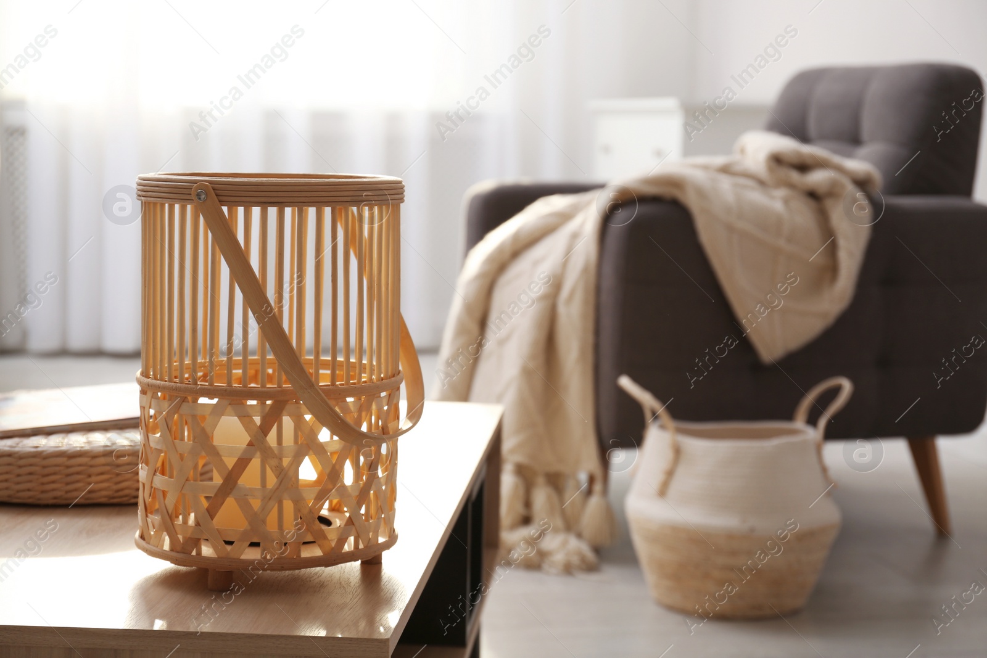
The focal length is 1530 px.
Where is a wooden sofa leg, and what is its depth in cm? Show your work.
Location: (931, 480)
Endpoints: (920, 437), (945, 534)
Apparent span = √((945 - 920)² + (534 - 437)²) = 100 px
Real span ≈ 16.6 cm
Distance = focal length · real span / apparent span = 1530 · 16.6 / 100 = 254.0 cm
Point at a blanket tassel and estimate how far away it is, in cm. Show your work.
Location: (598, 518)
Endpoints: (597, 478), (599, 547)
Apparent span = √((599 - 597)² + (547 - 478)²) = 69 px
Real span ≈ 10.9 cm
Distance = focal length · real span / apparent span = 1530 · 10.9 / 69 = 241.7 cm
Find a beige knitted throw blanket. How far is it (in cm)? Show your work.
Location: (552, 312)
Endpoints: (504, 415), (848, 159)
Apparent span = √((848 - 504)² + (415 - 159)²) = 429 px
Real span ≈ 66.8 cm
Distance = focal length · real span / apparent span = 1530 · 66.8 / 429 = 238.2 cm
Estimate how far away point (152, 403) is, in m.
1.409
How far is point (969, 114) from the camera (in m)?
2.589
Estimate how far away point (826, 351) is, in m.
2.380
